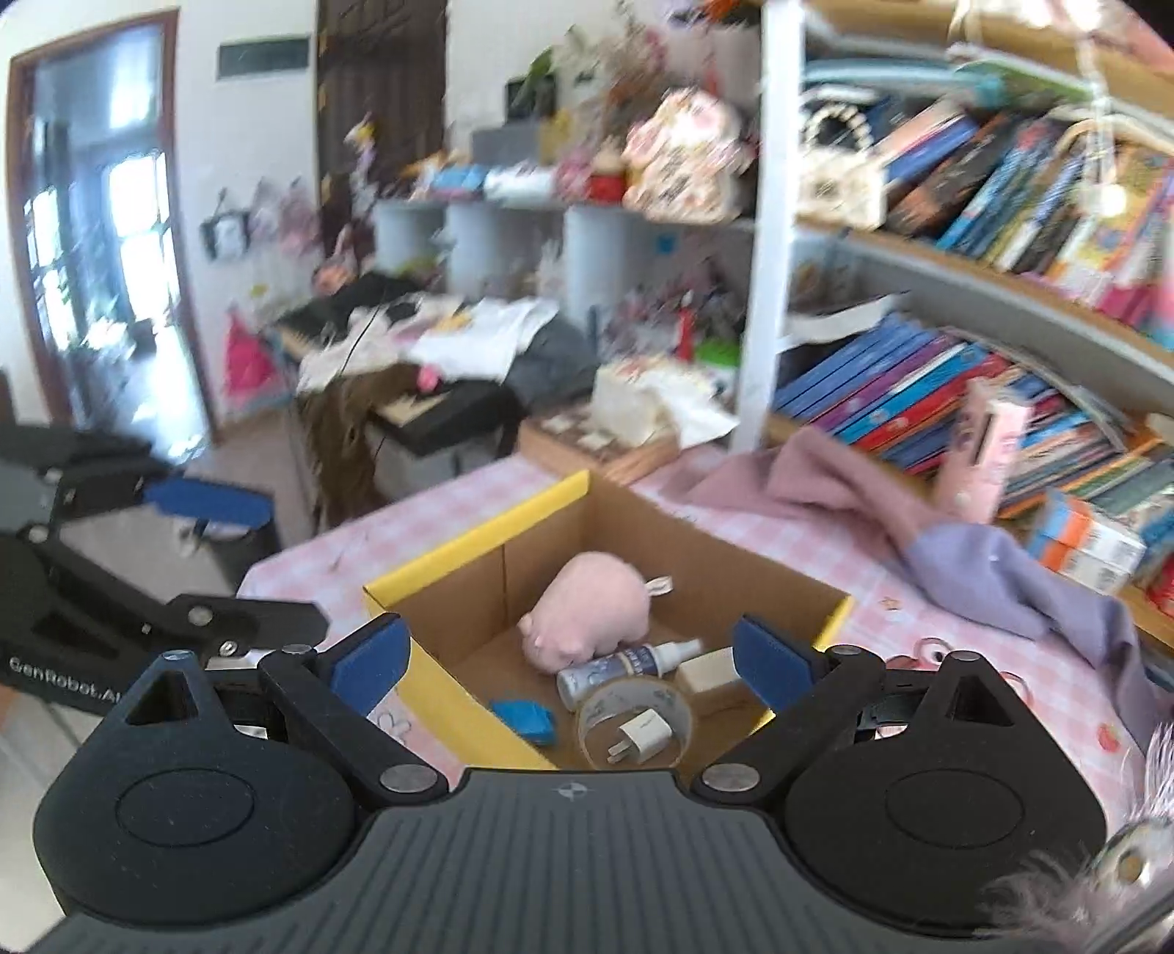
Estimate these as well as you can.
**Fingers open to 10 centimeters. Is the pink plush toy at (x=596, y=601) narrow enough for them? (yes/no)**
yes

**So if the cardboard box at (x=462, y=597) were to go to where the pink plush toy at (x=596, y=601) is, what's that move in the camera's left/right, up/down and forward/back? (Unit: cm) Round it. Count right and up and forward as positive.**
10, 0, 0

